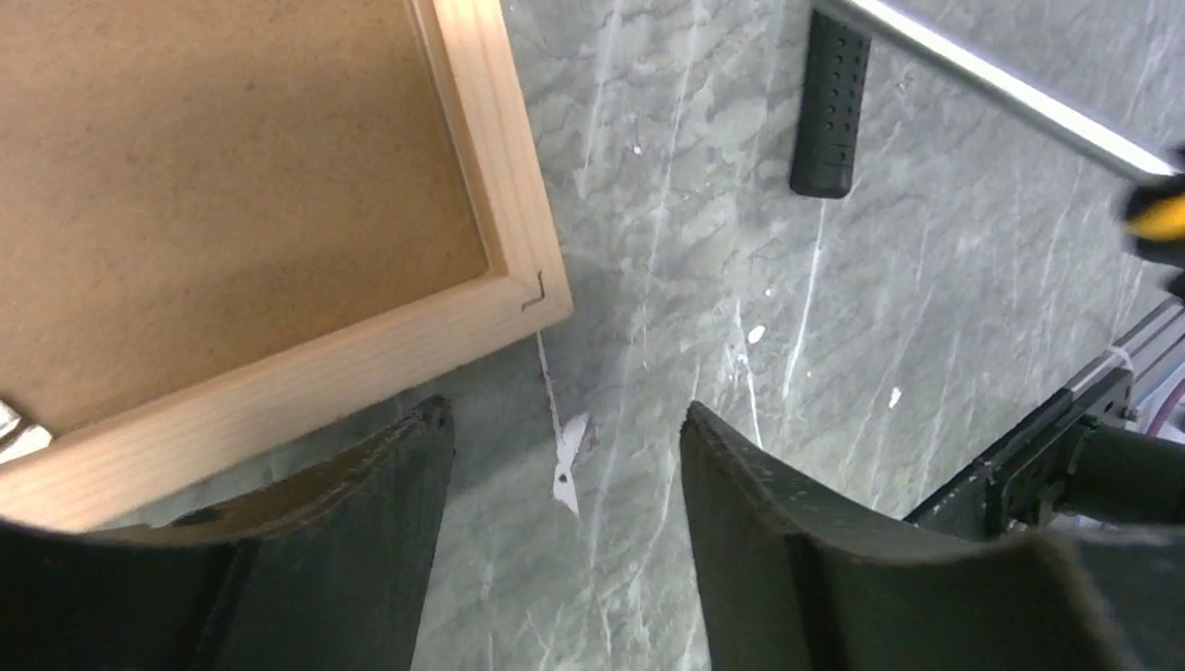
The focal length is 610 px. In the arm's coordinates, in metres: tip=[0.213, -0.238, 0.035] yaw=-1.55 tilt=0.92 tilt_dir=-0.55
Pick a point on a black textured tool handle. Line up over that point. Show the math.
Black textured tool handle: pixel (837, 49)
Where the gripper would land: (522, 391)
Error right in the image ≈ 0.106 m
Error up in the image ≈ 0.104 m
Image right, in the arm's axes = (cos(yaw), sin(yaw)) = (cos(-1.55), sin(-1.55)) = (0.021, -1.000)
Image up, in the arm's axes = (-sin(yaw), cos(yaw)) = (1.000, 0.021)
Move = error right * image right + error up * image up = 0.106 * (0.021, -1.000) + 0.104 * (1.000, 0.021) = (0.106, -0.104) m
Goal = tip + move = (0.213, -0.238) + (0.106, -0.104) = (0.319, -0.342) m
Length of the move = sqrt(0.106^2 + (-0.104)^2) = 0.148 m
Lined up already (within 0.02 m)? 0.148 >= 0.02, so no
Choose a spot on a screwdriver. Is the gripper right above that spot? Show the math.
Screwdriver: pixel (1146, 167)
Where the gripper would land: (522, 391)
Error right in the image ≈ 0.044 m
Error up in the image ≈ 0.053 m
Image right, in the arm's axes = (cos(yaw), sin(yaw)) = (cos(-1.55), sin(-1.55)) = (0.021, -1.000)
Image up, in the arm's axes = (-sin(yaw), cos(yaw)) = (1.000, 0.021)
Move = error right * image right + error up * image up = 0.044 * (0.021, -1.000) + 0.053 * (1.000, 0.021) = (0.054, -0.043) m
Goal = tip + move = (0.213, -0.238) + (0.054, -0.043) = (0.267, -0.281) m
Length of the move = sqrt(0.054^2 + (-0.043)^2) = 0.069 m
Lined up (within 0.02 m)? 0.069 >= 0.02, so no
